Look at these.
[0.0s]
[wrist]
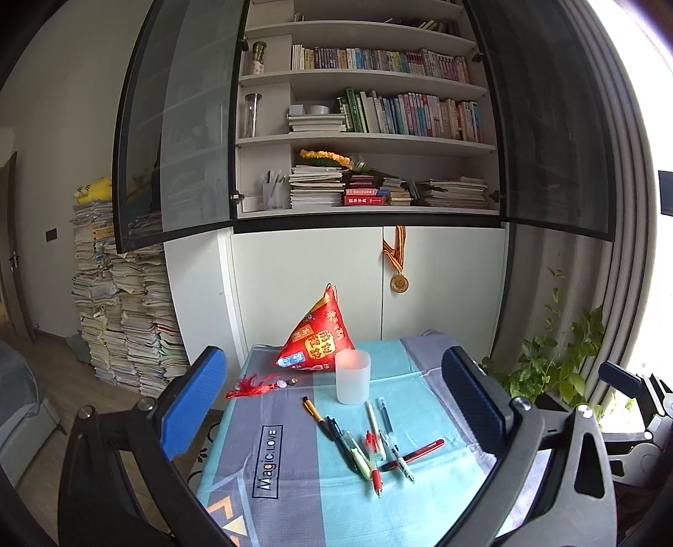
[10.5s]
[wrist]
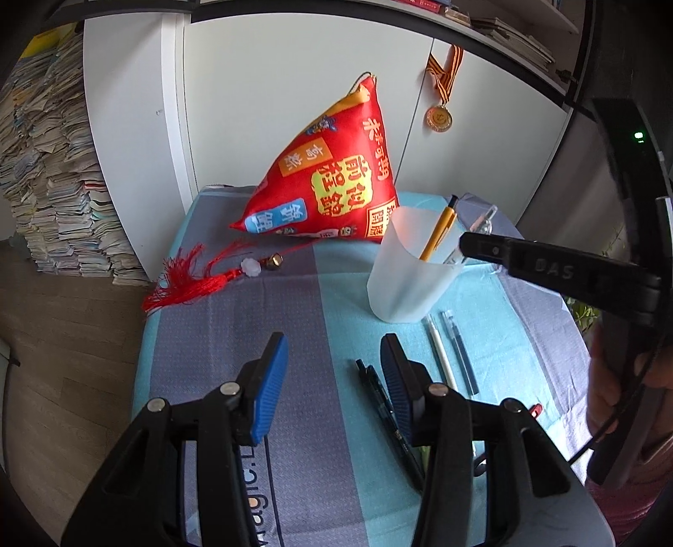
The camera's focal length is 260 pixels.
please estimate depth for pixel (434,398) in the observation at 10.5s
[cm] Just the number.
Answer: 7.0
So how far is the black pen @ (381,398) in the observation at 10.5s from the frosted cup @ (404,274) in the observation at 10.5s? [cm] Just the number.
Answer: 10.4
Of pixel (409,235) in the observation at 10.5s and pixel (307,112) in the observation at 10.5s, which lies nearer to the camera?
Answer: pixel (409,235) in the observation at 10.5s
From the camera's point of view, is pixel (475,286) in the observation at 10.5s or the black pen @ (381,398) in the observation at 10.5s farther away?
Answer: pixel (475,286) in the observation at 10.5s
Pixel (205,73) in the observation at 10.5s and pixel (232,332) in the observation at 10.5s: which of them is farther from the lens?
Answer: pixel (205,73) in the observation at 10.5s
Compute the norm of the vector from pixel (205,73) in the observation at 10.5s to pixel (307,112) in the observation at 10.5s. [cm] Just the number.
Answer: 24.9
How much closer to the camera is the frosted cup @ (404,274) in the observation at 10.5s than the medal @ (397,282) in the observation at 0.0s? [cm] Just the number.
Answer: 68.3
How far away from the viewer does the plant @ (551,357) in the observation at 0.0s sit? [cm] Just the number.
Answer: 55.1
